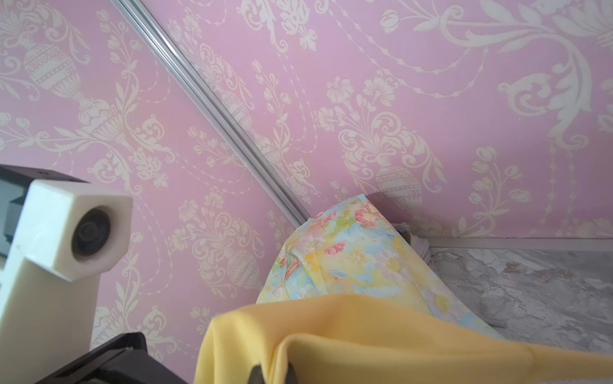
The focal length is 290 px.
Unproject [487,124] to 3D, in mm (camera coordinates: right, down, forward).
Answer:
(220, -76, 402)

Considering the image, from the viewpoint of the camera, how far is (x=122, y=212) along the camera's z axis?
113 millimetres

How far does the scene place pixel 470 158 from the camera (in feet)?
1.460

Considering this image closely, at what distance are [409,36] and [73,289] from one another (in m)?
0.407

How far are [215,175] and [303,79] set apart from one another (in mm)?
315

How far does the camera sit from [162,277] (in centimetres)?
59.6

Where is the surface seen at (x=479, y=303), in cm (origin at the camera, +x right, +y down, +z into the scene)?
(23.3, 14.4, 42.6)

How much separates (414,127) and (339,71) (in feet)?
0.445

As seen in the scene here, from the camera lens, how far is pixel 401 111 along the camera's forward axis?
45.4cm

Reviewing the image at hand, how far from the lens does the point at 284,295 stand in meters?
0.486

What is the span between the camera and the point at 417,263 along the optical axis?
43.8 cm

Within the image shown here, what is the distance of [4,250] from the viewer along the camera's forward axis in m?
0.091

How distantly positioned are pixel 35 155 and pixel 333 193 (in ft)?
1.969

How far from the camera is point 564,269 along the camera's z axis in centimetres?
40.0

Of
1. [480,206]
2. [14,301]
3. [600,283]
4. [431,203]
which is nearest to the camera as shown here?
[14,301]

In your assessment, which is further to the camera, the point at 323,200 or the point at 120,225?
the point at 323,200

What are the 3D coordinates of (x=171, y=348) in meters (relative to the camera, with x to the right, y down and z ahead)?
(-0.297, 0.321, 0.590)

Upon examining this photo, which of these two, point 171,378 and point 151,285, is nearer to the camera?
point 171,378

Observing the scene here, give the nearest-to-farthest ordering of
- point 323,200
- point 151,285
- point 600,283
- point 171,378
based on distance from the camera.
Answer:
1. point 171,378
2. point 600,283
3. point 151,285
4. point 323,200

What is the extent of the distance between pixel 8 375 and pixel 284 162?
2.095 feet

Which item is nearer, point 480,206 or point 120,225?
point 120,225

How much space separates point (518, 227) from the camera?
0.477 m

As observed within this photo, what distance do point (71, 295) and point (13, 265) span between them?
29 mm
